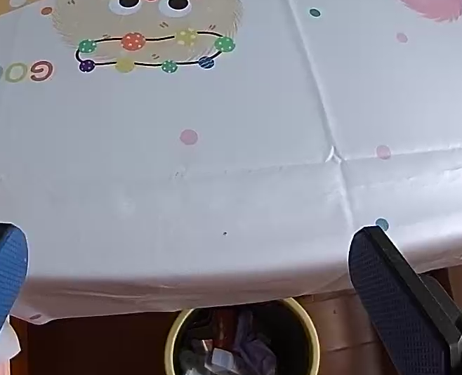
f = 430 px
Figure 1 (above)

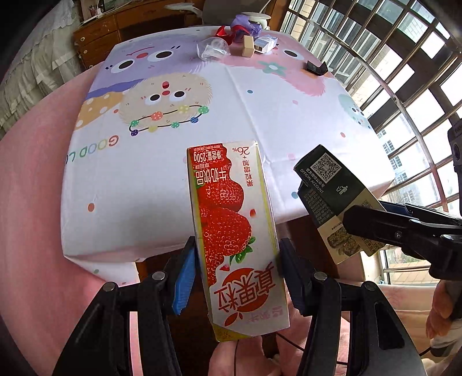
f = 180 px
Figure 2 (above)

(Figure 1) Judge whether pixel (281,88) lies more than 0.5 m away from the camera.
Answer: No
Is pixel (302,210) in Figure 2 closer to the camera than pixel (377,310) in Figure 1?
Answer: No
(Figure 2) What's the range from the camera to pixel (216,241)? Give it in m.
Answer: 0.090 m
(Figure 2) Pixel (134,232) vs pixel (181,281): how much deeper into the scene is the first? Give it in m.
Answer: 0.134 m
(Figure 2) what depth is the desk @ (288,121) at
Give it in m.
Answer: 0.306 m
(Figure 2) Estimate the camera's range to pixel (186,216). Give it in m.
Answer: 0.224 m
